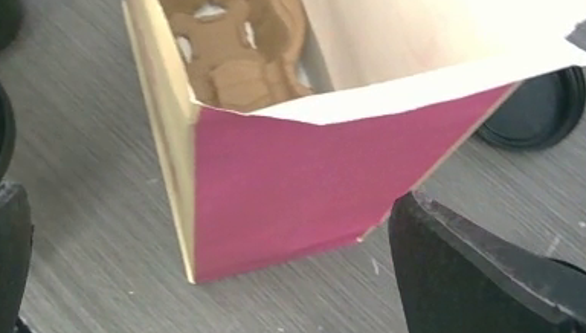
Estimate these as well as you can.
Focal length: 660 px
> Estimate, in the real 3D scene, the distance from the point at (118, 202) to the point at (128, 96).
roughly 7.5 centimetres
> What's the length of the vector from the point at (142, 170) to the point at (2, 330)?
roughly 30.3 centimetres
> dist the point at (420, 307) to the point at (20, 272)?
roughly 8.4 centimetres
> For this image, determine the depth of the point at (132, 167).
roughly 42.6 centimetres
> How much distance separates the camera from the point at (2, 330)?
roughly 12.8 centimetres
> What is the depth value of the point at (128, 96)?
roughly 44.2 centimetres
